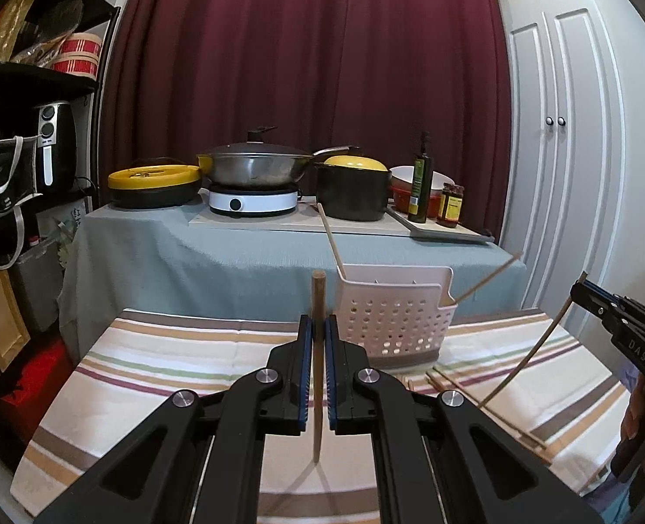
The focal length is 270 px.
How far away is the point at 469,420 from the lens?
5.2cm

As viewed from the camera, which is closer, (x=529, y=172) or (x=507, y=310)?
(x=507, y=310)

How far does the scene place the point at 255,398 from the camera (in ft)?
0.21

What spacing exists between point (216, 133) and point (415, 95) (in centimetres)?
84.0

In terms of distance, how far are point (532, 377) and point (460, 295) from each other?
329 millimetres

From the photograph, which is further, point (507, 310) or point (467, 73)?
point (467, 73)

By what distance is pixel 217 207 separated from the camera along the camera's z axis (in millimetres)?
649

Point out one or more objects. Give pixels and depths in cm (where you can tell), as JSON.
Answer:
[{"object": "perforated caddy", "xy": [388, 325], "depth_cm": 35.8}, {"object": "striped cloth", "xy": [166, 368], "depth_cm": 32.8}, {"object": "chopstick", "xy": [317, 360]}]

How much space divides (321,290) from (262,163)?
549 mm

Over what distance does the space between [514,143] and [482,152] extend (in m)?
0.27

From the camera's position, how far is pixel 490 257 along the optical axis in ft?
2.16

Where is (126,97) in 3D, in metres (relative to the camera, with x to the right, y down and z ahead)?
(-0.791, -0.663, 0.709)

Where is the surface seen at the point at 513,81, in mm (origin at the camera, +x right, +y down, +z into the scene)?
(920, -859, 813)

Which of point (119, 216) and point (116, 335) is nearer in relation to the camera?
point (116, 335)

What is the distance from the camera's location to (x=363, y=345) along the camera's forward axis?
372 millimetres

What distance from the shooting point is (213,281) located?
0.56 m

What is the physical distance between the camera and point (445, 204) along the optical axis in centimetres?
72.1

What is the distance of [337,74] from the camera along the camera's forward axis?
871 mm
